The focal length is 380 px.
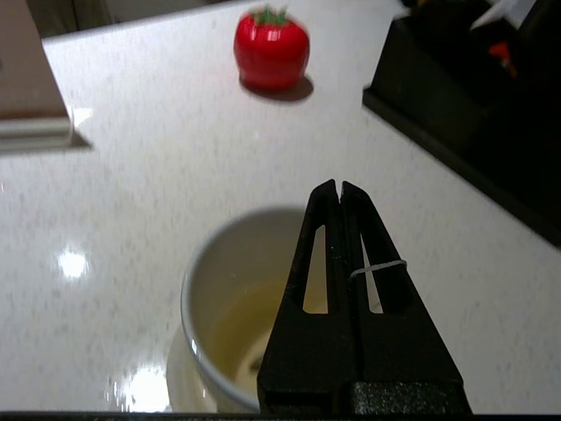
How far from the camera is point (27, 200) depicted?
0.289 metres

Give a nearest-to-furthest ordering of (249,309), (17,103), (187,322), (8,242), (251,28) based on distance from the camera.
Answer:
(187,322) < (249,309) < (8,242) < (17,103) < (251,28)

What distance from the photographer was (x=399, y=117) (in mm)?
375

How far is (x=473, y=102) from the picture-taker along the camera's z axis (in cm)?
31.4

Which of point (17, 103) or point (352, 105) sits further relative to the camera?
point (352, 105)

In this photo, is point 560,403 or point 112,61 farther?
point 112,61

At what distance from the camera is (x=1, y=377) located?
0.215 m

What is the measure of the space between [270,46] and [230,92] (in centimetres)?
6.3

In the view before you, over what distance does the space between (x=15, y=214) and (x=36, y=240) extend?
0.030m

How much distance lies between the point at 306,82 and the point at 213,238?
305 millimetres

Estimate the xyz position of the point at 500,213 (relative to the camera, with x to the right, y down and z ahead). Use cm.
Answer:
(20.1, 0.3, 33.5)

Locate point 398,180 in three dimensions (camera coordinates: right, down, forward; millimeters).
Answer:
(109, -28, 346)

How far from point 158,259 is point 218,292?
4.15 inches

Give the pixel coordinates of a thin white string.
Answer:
(379, 267)

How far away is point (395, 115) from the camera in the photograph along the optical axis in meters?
0.378

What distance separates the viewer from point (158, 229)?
0.285 metres

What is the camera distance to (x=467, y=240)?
31.2 centimetres

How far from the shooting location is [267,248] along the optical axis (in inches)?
7.58
